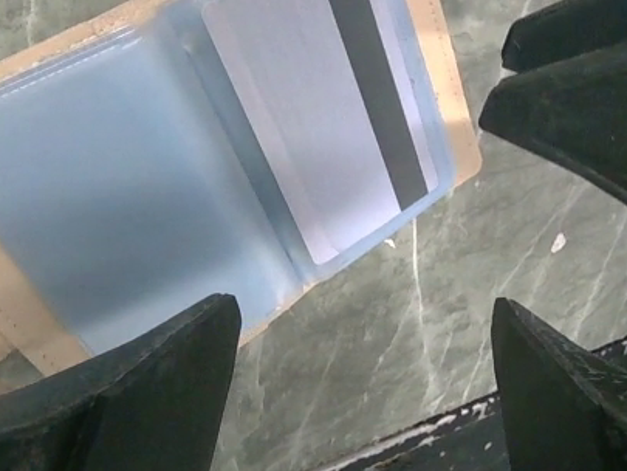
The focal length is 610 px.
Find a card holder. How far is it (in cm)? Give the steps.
Location: (259, 118)
Endpoints: (125, 7), (273, 316)
Size in the image = sqrt((273 - 125)^2 + (316 - 7)^2) = 343 px
Real size: about 10.0 cm
Depth = focal length * real size / size in the image = 610 * 10.0 / 343 = 17.8 cm
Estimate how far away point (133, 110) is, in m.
0.155
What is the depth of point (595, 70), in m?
0.135
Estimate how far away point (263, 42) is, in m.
0.166
